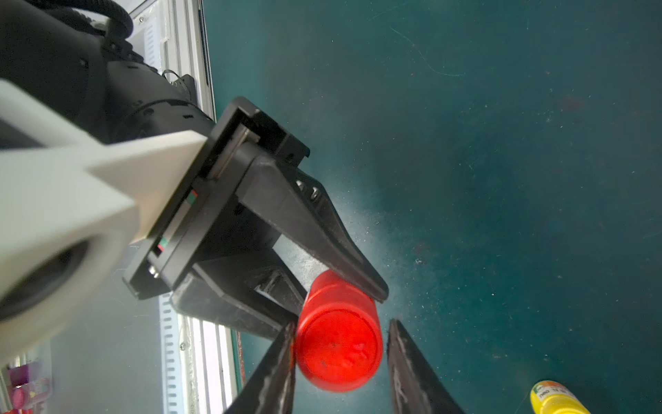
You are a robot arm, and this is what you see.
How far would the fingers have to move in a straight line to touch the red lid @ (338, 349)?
1.4 centimeters.
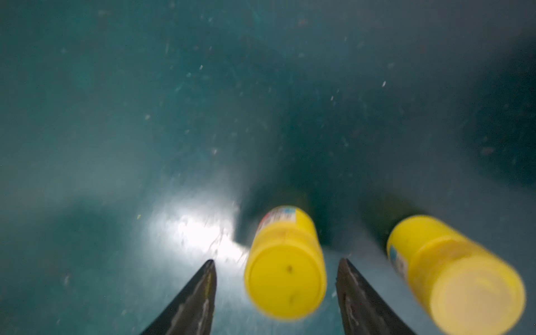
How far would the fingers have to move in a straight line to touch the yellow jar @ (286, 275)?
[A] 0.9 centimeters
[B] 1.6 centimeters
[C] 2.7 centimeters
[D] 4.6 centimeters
[C] 2.7 centimeters
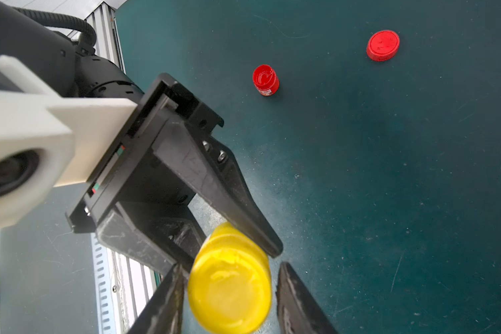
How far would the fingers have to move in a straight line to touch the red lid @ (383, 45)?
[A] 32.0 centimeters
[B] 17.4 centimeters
[A] 32.0 centimeters
